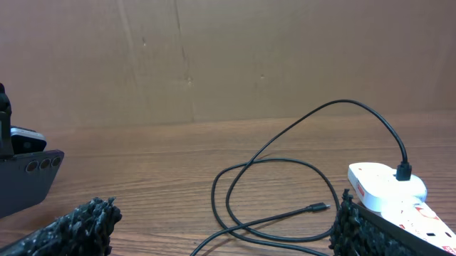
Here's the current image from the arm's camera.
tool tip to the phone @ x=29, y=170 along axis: 0.14 m
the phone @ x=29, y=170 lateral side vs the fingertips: Left
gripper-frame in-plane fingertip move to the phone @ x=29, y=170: Left 0.22 m, down 0.08 m
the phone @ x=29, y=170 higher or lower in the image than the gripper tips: Higher
